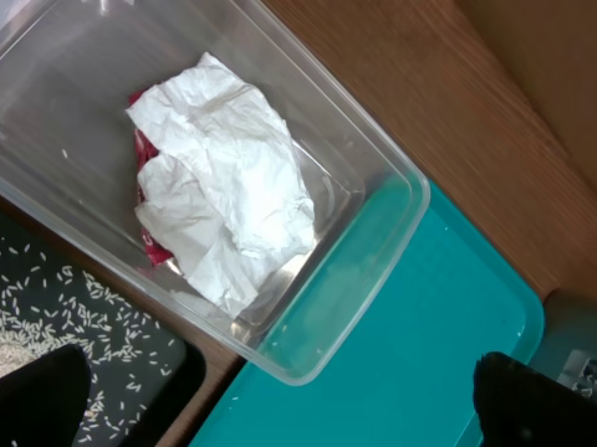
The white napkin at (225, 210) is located 8.6 inches from the end effector's fingertips.
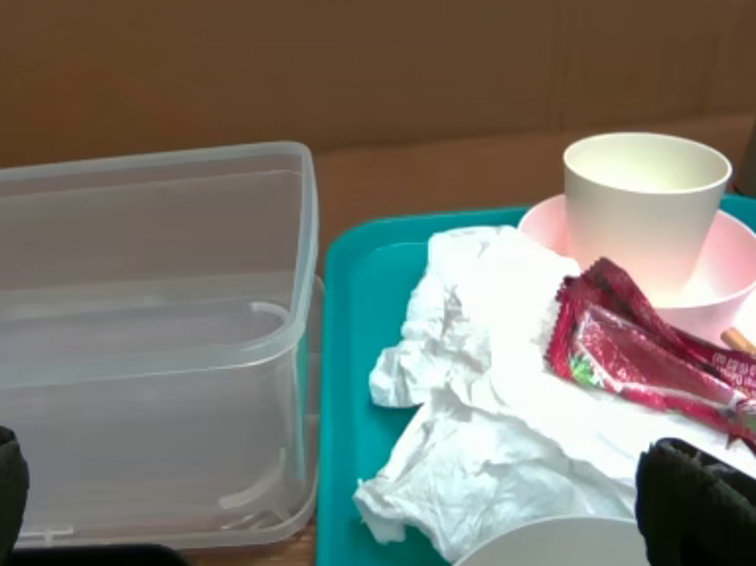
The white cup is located 10.1 inches from the end effector's fingertips.
